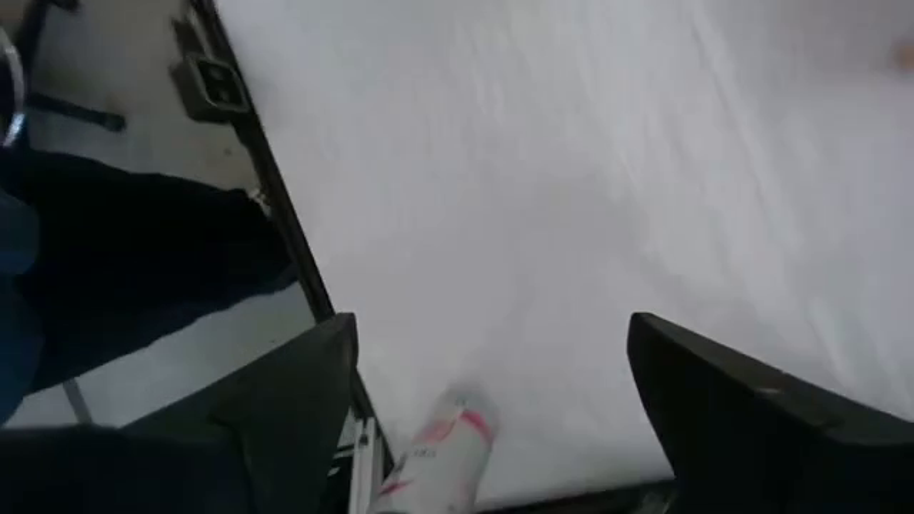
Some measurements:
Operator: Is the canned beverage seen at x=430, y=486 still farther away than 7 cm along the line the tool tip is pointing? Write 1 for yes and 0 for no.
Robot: 1
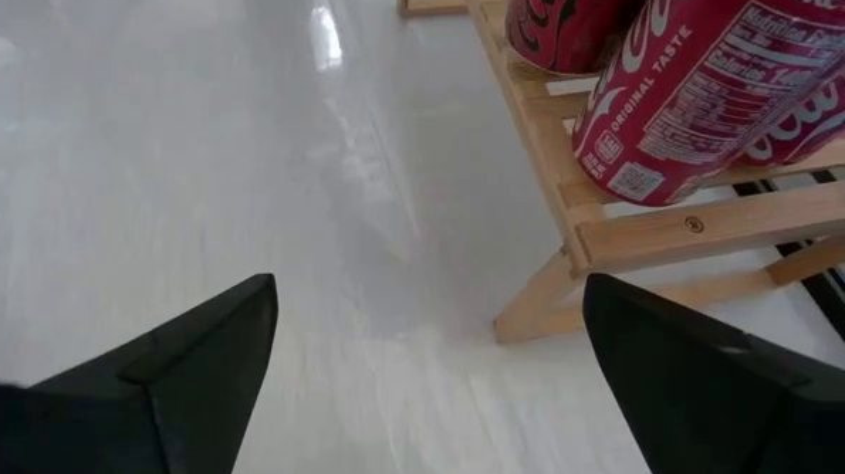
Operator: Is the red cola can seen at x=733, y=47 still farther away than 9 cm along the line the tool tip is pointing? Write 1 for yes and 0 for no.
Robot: 0
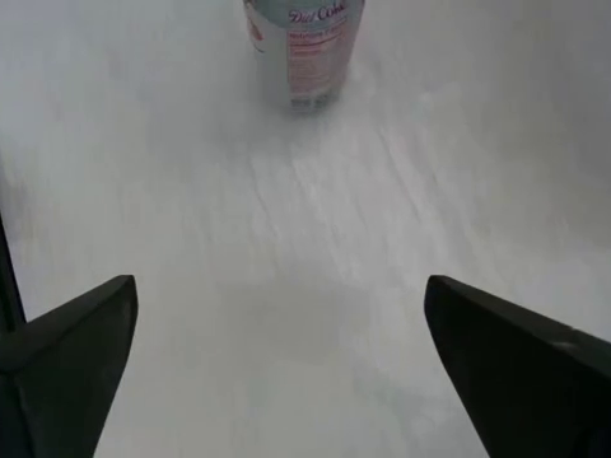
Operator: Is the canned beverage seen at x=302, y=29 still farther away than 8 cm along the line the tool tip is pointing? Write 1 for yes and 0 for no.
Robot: 1
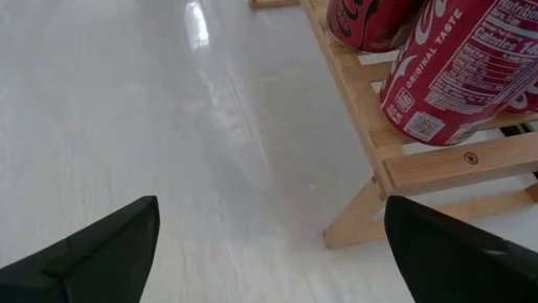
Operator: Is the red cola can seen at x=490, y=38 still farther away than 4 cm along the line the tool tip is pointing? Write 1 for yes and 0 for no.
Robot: 1
